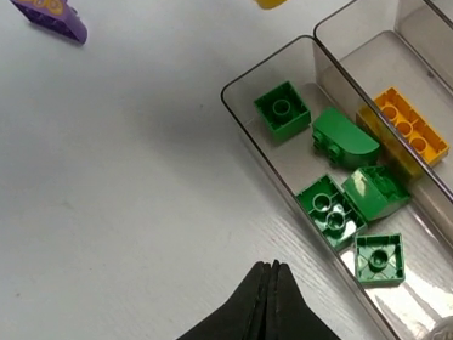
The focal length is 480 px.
Would you say the curved green brick at (346, 145) or the purple brick at (46, 9) is farther from the camera?
=> The purple brick, I'd say.
